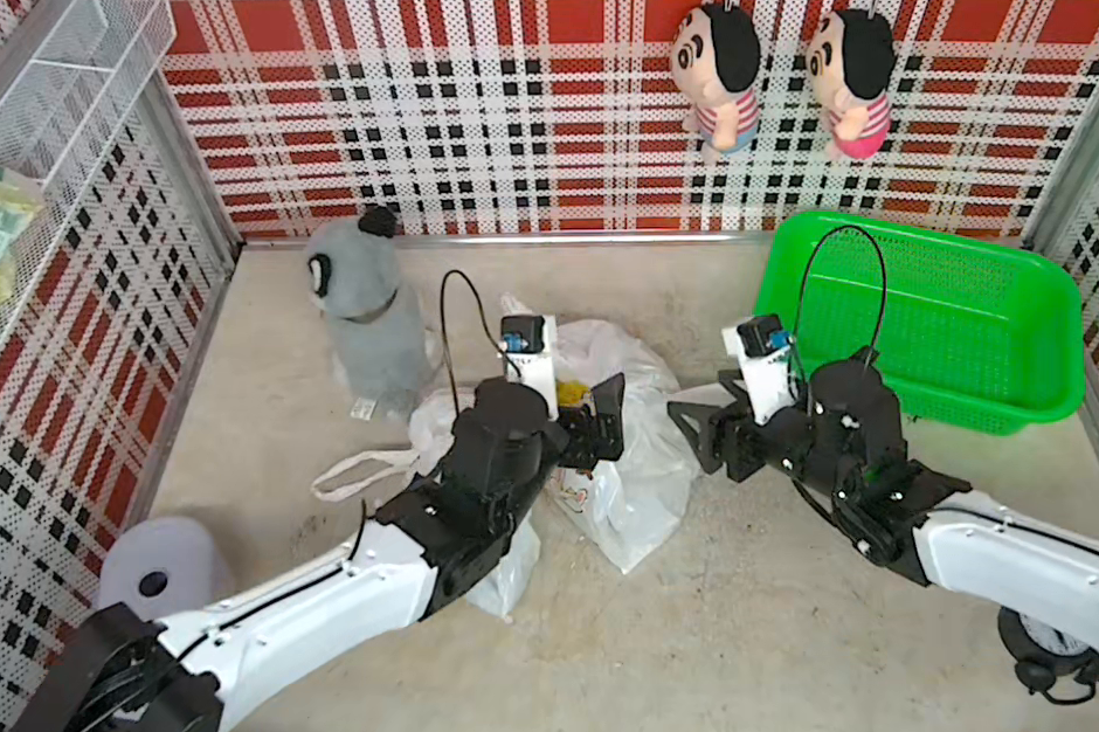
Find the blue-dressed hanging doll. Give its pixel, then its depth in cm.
(717, 46), 92.8 cm
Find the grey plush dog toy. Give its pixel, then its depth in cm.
(378, 339), 100.7 cm
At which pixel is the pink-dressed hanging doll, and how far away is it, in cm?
(851, 60), 94.0 cm
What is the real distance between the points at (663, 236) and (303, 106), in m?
0.535
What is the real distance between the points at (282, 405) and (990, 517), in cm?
81.9
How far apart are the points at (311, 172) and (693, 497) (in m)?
0.688
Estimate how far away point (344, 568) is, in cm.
55.0
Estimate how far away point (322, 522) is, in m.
0.960
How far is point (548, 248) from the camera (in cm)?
126.8
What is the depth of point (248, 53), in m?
1.037
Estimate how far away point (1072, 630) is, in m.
0.528
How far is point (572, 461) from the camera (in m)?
0.756
